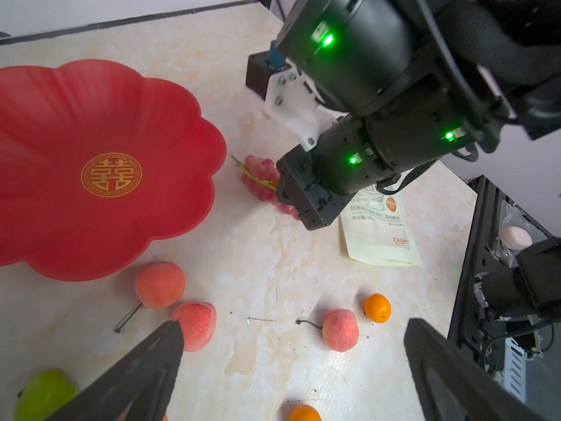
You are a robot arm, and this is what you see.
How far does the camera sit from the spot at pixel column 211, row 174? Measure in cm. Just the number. 27.4
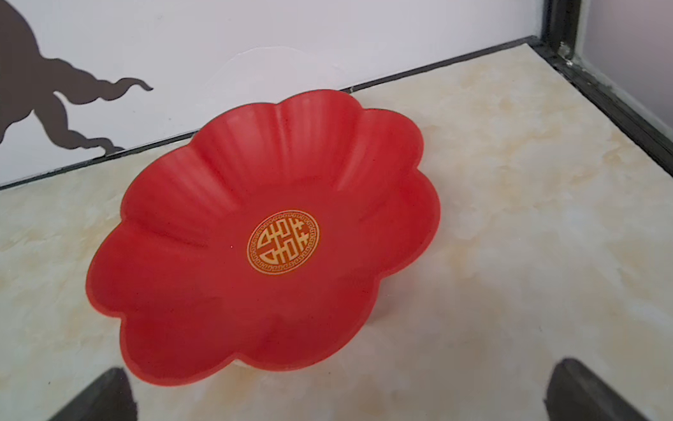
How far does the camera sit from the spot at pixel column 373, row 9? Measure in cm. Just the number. 47.0
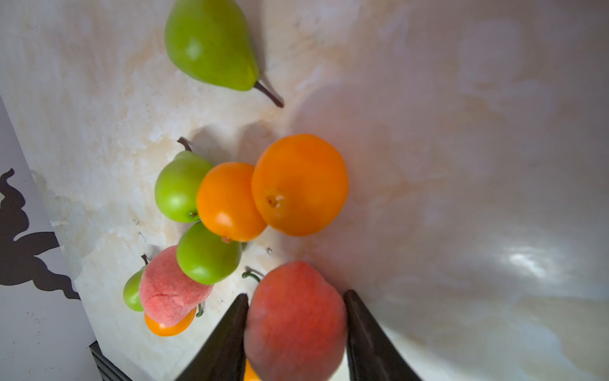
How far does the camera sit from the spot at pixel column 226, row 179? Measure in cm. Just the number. 8.0
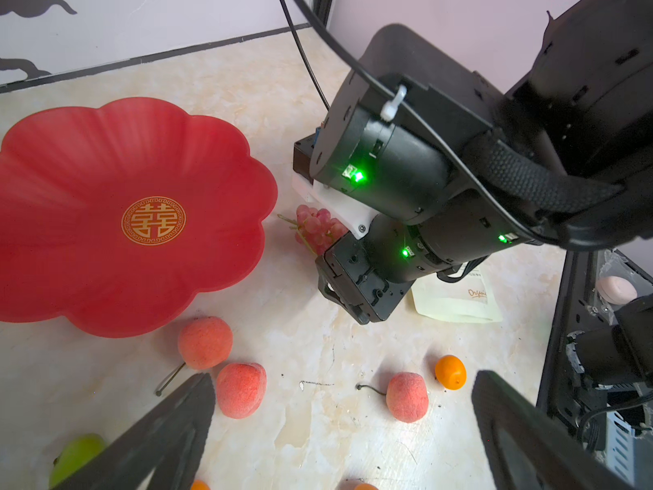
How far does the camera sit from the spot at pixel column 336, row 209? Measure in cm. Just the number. 17.3
